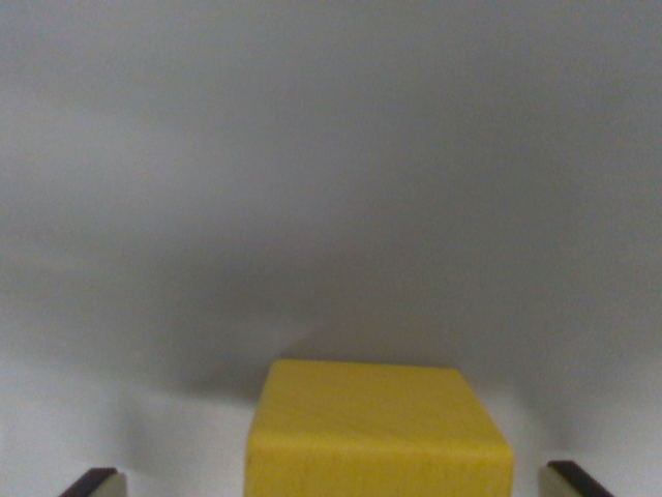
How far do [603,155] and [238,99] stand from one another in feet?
0.260

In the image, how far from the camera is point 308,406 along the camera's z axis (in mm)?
115

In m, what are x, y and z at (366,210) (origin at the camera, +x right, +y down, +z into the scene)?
(0.007, -0.010, 0.137)

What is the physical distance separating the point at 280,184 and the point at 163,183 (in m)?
0.025

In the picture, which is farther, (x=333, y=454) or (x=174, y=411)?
(x=174, y=411)

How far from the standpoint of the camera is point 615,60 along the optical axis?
0.135m

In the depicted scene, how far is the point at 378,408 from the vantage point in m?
0.116

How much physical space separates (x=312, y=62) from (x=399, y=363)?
0.224ft

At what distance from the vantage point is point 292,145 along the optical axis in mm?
135

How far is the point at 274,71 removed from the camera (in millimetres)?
133

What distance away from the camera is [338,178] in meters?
0.136

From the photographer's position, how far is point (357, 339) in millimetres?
141

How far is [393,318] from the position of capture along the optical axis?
0.461ft

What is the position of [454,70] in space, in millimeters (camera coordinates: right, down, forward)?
(25, -39, 134)

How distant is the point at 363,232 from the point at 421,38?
0.042m

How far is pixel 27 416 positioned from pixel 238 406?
46mm

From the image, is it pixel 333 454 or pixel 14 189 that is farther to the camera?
pixel 14 189

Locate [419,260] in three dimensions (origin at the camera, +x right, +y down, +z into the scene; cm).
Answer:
(1.9, 0.1, 13.9)

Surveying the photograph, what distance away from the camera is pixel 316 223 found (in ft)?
0.451
